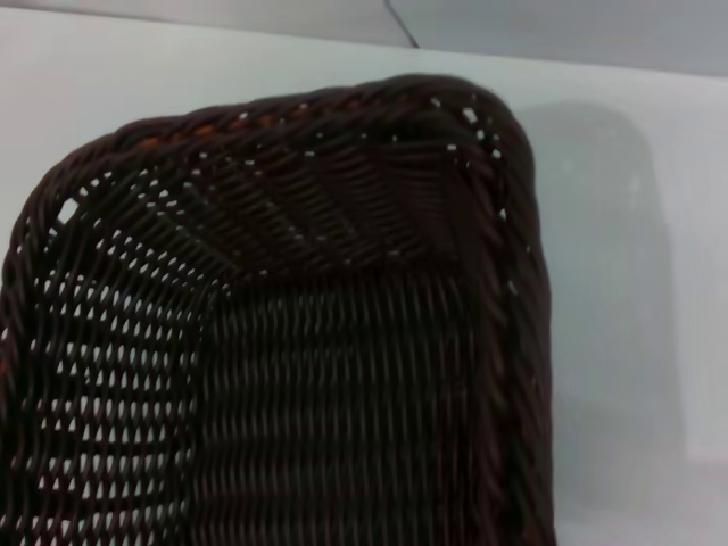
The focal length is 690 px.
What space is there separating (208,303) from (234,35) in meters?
0.16

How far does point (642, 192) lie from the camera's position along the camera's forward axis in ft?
0.91

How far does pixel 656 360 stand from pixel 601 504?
5.7 centimetres

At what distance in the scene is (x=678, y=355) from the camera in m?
0.26

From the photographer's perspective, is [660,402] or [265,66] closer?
[660,402]

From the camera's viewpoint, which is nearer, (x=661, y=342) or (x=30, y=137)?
(x=661, y=342)

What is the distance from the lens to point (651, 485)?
0.25m

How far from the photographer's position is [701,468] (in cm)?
24.1

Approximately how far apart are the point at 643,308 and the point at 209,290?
199mm

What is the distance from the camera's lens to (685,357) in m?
0.25

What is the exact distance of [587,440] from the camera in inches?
10.25

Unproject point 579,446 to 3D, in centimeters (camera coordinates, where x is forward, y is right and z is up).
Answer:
(26.1, 7.8, -6.5)

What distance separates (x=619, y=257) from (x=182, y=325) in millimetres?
203

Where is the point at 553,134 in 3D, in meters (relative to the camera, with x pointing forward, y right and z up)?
(0.300, 0.079, 0.061)

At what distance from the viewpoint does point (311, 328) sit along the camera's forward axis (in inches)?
12.57

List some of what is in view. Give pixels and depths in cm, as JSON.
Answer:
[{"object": "table", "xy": [172, 80], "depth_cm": 40.9}]

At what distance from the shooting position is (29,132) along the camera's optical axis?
1.489ft
